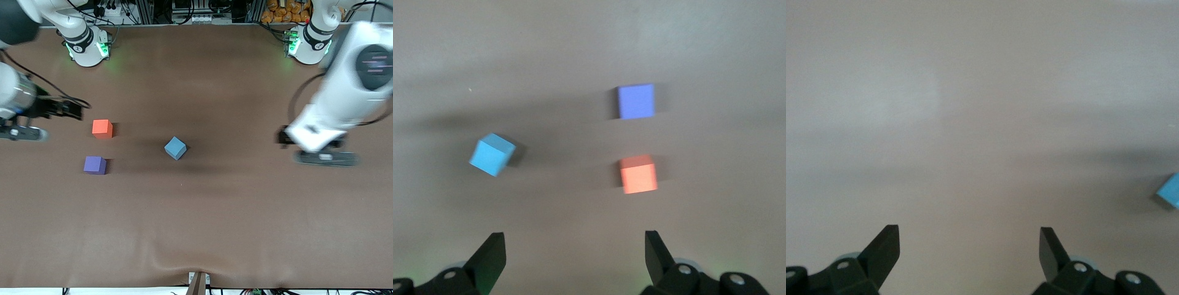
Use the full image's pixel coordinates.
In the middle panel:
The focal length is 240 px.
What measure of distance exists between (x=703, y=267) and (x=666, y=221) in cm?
18.6

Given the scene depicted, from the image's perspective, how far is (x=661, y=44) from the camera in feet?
1.530

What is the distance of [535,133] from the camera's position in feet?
1.783

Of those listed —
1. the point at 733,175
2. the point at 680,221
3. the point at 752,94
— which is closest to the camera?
the point at 752,94

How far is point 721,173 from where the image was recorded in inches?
21.55

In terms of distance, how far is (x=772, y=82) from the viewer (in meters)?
0.476

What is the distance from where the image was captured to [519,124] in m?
0.539

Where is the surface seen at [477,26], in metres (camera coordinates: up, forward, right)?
(0.246, 0.475, -0.228)

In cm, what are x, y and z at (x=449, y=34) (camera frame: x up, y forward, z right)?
(23.4, 48.3, -29.1)

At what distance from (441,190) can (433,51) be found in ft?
1.098

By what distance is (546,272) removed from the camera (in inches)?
26.73

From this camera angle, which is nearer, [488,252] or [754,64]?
[488,252]

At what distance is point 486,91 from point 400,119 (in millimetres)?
223

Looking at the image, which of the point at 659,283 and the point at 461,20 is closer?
the point at 659,283

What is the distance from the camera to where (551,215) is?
2.014ft

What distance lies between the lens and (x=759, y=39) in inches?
17.82

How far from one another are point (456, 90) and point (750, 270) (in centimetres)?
86.6
